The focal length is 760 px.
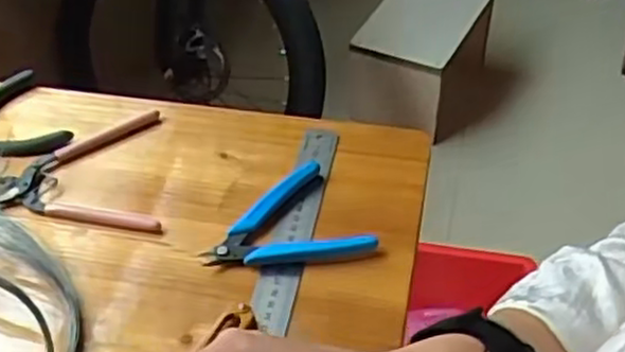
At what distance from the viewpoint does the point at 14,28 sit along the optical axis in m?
1.304

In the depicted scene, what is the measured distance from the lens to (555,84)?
1.771 m

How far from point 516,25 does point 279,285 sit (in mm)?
1481

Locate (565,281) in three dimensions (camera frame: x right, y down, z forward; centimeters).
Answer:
(13.6, 5.7, 41.4)

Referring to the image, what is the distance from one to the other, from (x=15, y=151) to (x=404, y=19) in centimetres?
98.8

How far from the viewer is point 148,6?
1323mm

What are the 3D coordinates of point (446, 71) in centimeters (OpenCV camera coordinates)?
(25.9, -20.1, 152.2)

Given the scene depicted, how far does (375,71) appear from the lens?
154.7 centimetres

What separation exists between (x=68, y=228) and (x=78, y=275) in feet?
0.150

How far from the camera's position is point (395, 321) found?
49.9cm

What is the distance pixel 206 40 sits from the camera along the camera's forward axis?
4.708ft

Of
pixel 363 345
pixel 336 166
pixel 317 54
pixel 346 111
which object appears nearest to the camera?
pixel 363 345

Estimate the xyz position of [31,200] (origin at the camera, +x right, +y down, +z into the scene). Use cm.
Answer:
(-21.8, 2.0, 58.1)

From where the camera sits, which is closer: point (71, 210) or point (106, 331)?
point (106, 331)

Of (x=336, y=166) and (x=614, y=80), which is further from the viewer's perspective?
(x=614, y=80)

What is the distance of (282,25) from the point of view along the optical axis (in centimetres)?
133.2

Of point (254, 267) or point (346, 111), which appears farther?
point (346, 111)

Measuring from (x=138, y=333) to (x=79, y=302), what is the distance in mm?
51

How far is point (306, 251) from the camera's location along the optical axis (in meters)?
0.532

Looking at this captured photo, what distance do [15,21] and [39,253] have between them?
881 millimetres

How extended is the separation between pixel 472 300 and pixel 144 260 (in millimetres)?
792

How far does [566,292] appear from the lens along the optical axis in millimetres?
406

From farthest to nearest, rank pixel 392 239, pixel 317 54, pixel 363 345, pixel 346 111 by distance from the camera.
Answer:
pixel 346 111 > pixel 317 54 > pixel 392 239 > pixel 363 345
